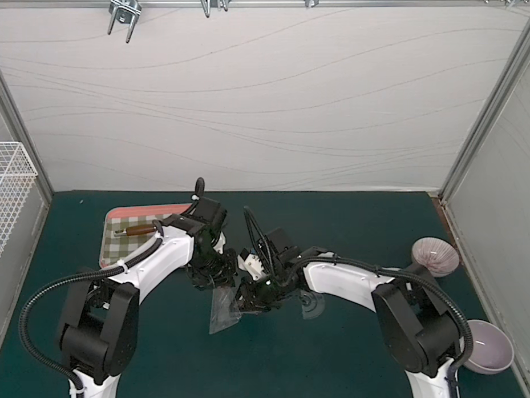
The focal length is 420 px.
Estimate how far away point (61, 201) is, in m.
1.22
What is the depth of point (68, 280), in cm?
51.1
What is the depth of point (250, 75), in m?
0.99
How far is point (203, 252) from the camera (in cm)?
75.1
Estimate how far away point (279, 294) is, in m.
0.86
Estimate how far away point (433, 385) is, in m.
0.58
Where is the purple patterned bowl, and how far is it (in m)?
(439, 258), 1.065 m
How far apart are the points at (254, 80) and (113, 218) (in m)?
0.53
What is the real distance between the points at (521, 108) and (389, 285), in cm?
68.1
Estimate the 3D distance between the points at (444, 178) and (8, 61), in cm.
119.1
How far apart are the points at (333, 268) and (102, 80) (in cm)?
70.5
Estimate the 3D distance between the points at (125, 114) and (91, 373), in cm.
69.8
